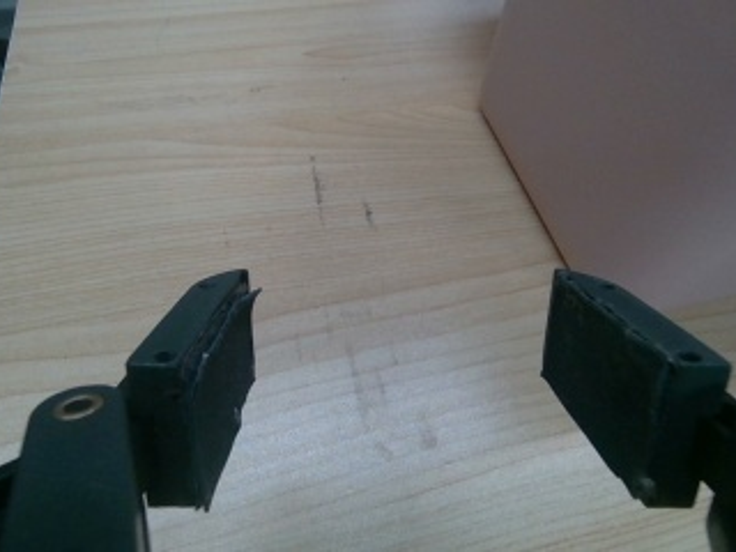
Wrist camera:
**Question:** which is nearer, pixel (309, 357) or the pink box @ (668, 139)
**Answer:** the pink box @ (668, 139)

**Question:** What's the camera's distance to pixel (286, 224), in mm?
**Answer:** 221 mm

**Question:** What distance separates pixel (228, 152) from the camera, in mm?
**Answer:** 240 mm

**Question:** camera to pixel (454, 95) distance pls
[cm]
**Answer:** 27.3 cm

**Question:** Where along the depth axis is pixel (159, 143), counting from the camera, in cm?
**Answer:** 24.0 cm

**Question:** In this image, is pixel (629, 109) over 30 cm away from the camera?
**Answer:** no

